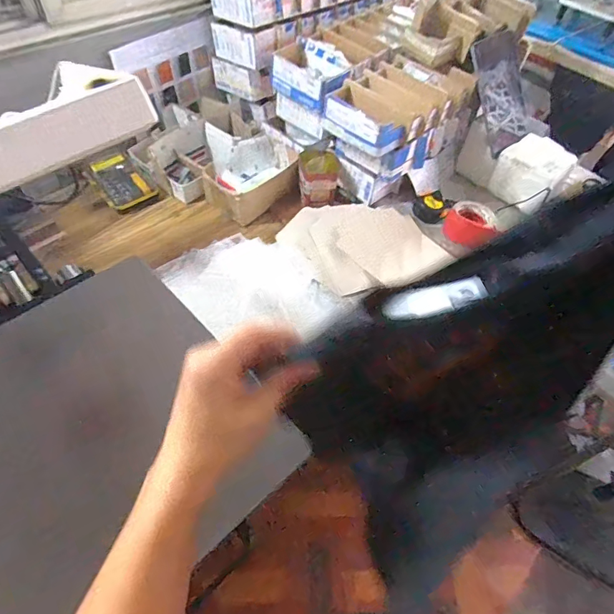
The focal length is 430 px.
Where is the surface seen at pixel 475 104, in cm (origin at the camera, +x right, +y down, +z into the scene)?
(41.1, -49.5, 105.7)

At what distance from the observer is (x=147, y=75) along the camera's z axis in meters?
1.037

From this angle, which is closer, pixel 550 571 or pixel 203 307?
pixel 203 307

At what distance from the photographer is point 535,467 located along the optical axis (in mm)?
1464

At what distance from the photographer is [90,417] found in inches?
26.86

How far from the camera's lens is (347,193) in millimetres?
1076

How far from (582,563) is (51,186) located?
1.877 m

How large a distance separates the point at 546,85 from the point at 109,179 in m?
1.418

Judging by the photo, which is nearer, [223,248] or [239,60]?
[223,248]

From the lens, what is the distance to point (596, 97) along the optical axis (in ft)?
4.417

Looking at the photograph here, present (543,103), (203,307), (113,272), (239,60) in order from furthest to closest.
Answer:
(543,103) → (239,60) → (203,307) → (113,272)

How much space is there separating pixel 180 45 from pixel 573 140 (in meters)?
1.337

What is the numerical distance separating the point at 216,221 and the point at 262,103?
0.371 m

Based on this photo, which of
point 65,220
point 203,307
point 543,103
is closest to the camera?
point 203,307

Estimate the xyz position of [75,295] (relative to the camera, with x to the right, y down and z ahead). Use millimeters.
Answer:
(-370, -18, 691)

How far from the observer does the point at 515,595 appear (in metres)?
1.315

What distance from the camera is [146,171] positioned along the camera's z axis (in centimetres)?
103.6

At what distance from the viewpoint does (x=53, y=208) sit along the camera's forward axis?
984 millimetres

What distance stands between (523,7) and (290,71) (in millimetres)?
603

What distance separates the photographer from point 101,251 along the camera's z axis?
938mm

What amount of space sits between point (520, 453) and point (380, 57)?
1318 mm

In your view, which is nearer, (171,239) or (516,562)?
(171,239)

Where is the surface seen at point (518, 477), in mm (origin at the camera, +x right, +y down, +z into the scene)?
(709, 573, 1450)
